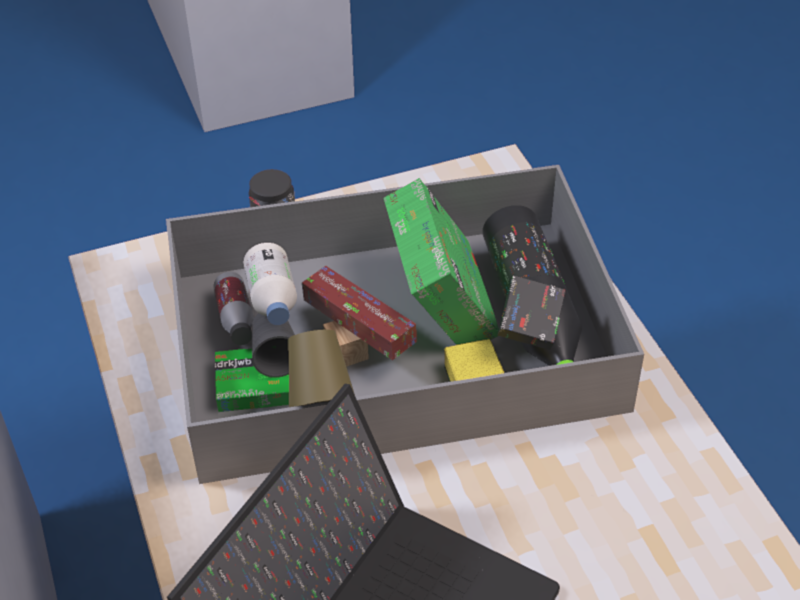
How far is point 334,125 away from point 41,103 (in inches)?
30.77

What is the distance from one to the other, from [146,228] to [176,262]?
3.712ft

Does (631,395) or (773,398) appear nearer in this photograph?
(631,395)

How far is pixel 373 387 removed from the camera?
177.3 centimetres

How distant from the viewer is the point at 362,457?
1541 mm

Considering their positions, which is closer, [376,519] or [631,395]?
[376,519]

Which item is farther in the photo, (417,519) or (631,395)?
(631,395)

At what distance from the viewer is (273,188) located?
1.91 metres

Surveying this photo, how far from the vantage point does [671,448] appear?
1.69 meters

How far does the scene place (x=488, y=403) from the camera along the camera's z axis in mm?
1662

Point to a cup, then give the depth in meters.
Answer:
(264, 350), 1.780 meters

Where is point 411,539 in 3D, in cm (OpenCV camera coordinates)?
(1.4, 30.1, 158.2)

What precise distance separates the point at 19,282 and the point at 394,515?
1.52 metres

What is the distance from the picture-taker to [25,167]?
10.231 ft

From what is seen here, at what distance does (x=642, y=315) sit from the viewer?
273.3 centimetres

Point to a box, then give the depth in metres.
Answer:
(440, 265), 1.708 metres

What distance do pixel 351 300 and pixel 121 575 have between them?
84.2 centimetres

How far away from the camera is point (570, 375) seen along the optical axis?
5.428 ft

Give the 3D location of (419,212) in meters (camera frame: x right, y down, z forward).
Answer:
(0.028, -0.124, 1.789)
